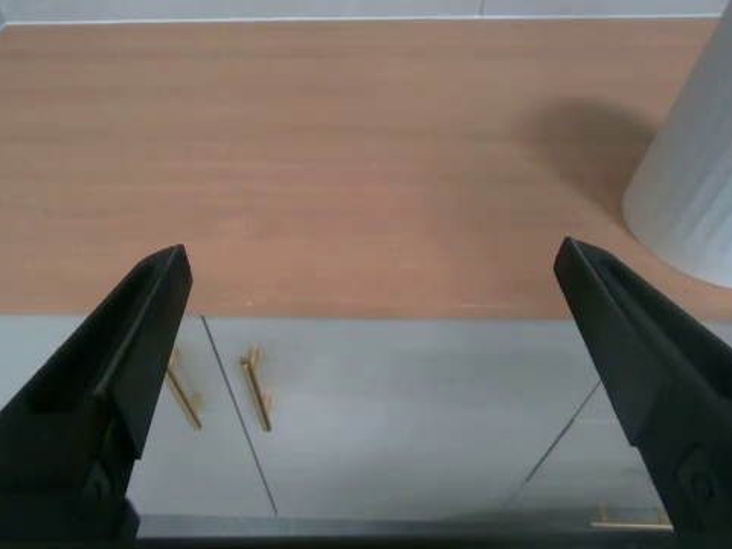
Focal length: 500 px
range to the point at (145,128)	58.6 centimetres
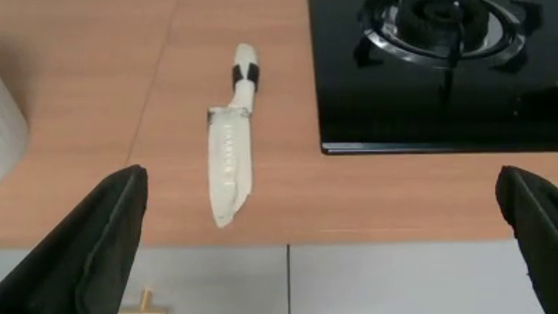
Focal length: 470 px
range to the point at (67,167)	46.9 centimetres
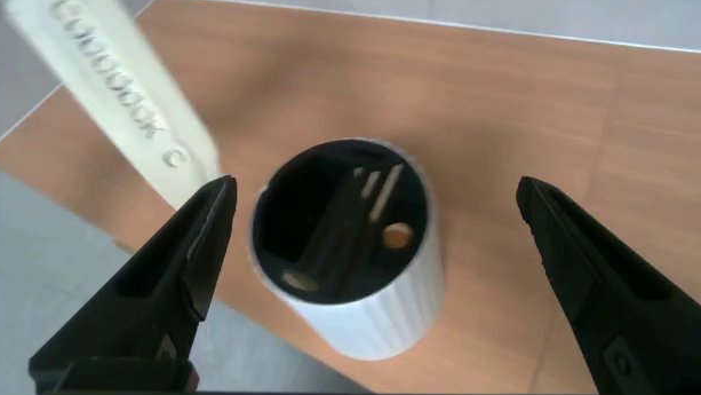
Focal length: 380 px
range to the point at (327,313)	27.6 centimetres
